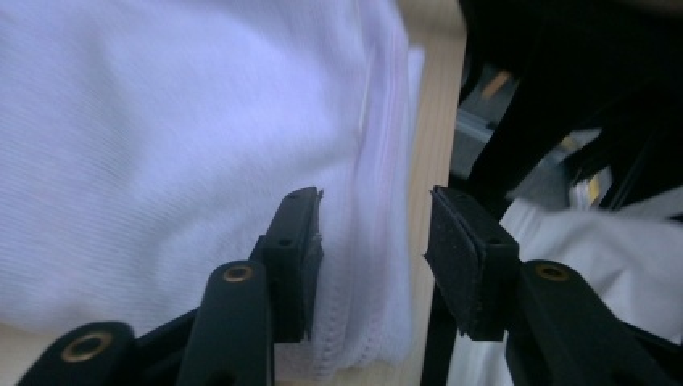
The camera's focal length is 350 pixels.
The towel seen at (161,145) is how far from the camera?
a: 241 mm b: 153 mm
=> b
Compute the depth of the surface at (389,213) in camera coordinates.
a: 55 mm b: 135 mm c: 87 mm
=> b
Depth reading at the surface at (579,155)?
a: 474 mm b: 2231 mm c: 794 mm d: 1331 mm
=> d
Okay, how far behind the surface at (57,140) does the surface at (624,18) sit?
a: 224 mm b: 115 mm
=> b
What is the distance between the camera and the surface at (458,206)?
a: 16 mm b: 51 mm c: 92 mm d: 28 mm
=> c
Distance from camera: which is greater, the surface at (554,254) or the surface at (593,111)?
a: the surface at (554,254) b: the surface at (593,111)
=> b
